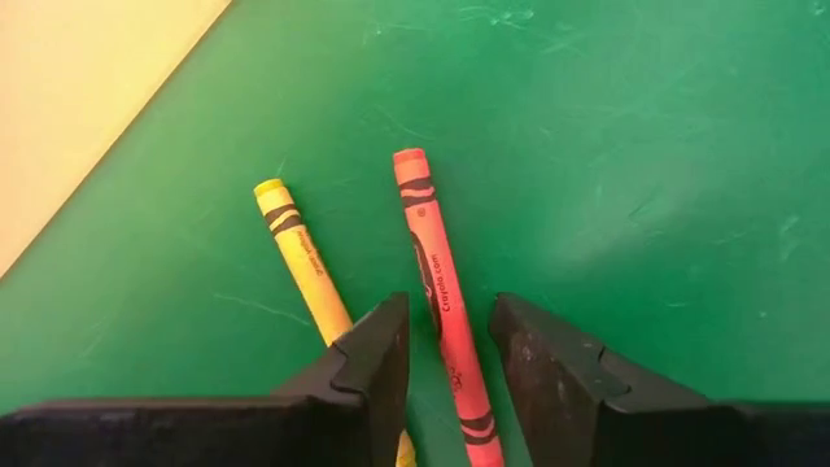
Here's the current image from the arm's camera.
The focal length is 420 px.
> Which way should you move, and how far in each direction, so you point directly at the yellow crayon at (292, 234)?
left 4.3 cm; up 1.9 cm
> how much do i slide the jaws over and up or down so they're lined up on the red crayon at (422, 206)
left 0.9 cm; up 2.7 cm
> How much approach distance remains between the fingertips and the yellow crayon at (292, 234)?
0.7 cm
